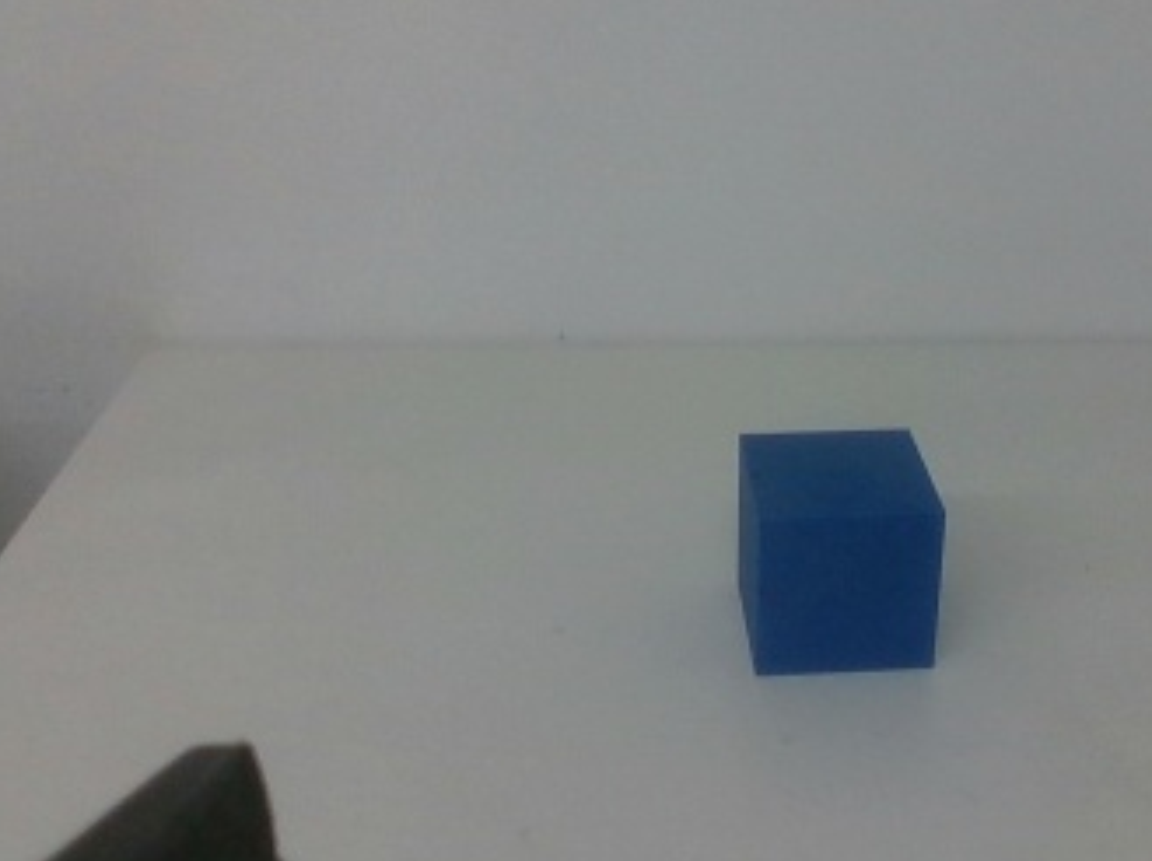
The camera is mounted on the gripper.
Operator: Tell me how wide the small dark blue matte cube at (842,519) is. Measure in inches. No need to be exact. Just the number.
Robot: 2
